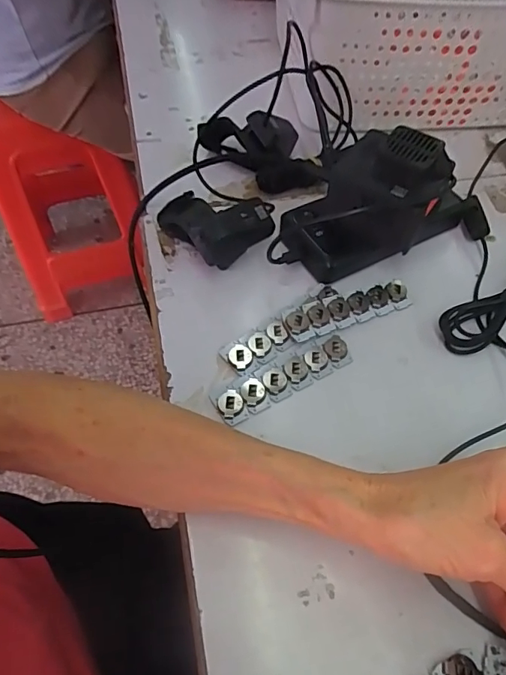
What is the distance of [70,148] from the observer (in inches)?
42.82

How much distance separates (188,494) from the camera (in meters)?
0.257

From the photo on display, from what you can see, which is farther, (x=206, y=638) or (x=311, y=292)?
(x=311, y=292)

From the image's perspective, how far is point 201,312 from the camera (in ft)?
1.258

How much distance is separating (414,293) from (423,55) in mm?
243

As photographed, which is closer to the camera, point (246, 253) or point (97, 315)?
point (246, 253)

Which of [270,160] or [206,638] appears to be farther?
[270,160]

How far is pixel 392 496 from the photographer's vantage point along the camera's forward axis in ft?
0.707

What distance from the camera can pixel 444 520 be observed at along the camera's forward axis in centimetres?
19.9

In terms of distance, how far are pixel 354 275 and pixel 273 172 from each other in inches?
5.57

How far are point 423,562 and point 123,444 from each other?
0.553ft

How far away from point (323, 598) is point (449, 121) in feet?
1.661

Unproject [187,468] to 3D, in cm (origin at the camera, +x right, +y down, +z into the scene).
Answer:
(-3.6, 7.3, 25.5)

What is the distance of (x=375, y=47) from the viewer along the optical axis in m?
0.463

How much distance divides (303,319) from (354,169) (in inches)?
4.84

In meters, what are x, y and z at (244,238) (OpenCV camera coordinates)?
(-0.006, -0.075, 0.387)

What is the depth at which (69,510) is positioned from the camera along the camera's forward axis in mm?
471

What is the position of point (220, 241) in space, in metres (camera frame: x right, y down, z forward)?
(-0.023, -0.068, 0.366)

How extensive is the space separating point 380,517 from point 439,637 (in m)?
0.094

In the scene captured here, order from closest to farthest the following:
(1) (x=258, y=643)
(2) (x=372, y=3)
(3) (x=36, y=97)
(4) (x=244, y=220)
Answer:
(1) (x=258, y=643)
(4) (x=244, y=220)
(2) (x=372, y=3)
(3) (x=36, y=97)

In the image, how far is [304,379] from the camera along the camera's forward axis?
0.335m

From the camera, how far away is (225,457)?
0.816ft

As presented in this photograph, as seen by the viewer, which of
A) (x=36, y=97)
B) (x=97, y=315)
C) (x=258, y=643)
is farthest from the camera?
(x=97, y=315)
